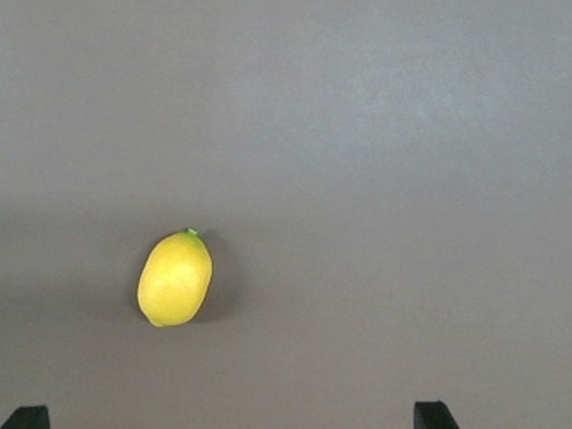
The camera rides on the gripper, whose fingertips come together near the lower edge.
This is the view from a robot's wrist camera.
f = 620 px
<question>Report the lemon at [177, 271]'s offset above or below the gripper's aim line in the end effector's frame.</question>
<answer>0.057 m down</answer>
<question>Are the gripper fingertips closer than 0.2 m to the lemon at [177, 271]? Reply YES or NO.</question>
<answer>NO</answer>
